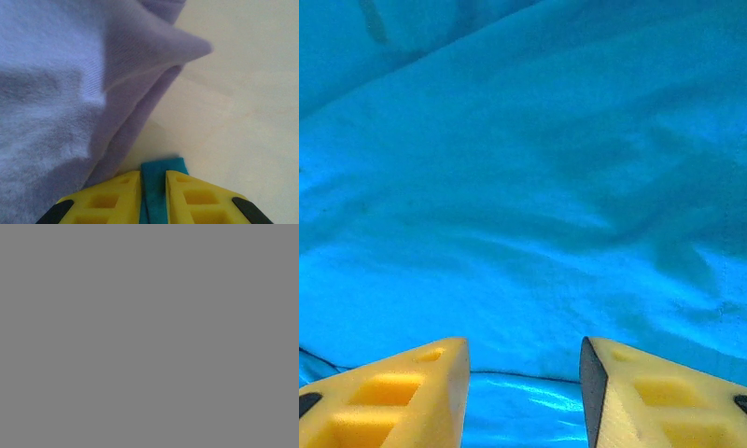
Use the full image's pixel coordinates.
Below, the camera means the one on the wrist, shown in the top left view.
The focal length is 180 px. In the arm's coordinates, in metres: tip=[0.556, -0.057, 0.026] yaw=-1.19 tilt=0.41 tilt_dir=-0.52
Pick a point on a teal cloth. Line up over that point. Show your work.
Teal cloth: pixel (159, 179)
Going straight down, the gripper lands at: (152, 179)
Error right in the image ≈ 0.001 m
Error up in the image ≈ 0.003 m
Image right, in the arm's axes = (cos(yaw), sin(yaw)) = (cos(-1.19), sin(-1.19)) = (0.372, -0.928)
Image up, in the arm's axes = (-sin(yaw), cos(yaw)) = (0.928, 0.372)
Move = error right * image right + error up * image up = 0.001 * (0.372, -0.928) + 0.003 * (0.928, 0.372) = (0.003, 0.000) m
Target = tip + move = (0.556, -0.057) + (0.003, 0.000) = (0.559, -0.057) m
Length of the move = sqrt(0.003^2 + 0.000^2) = 0.003 m
Lined up to begin with (within 0.02 m)? 0.003 < 0.02, so yes
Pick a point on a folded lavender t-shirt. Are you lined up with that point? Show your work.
Folded lavender t-shirt: pixel (65, 93)
Going straight down, the gripper lands at: (152, 179)
Error right in the image ≈ -0.035 m
Error up in the image ≈ 0.047 m
Image right, in the arm's axes = (cos(yaw), sin(yaw)) = (cos(-1.19), sin(-1.19)) = (0.372, -0.928)
Image up, in the arm's axes = (-sin(yaw), cos(yaw)) = (0.928, 0.372)
Move = error right * image right + error up * image up = -0.035 * (0.372, -0.928) + 0.047 * (0.928, 0.372) = (0.031, 0.050) m
Target = tip + move = (0.556, -0.057) + (0.031, 0.050) = (0.587, -0.007) m
Length of the move = sqrt(0.031^2 + 0.050^2) = 0.059 m
Lined up (within 0.02 m)? 0.059 >= 0.02, so no
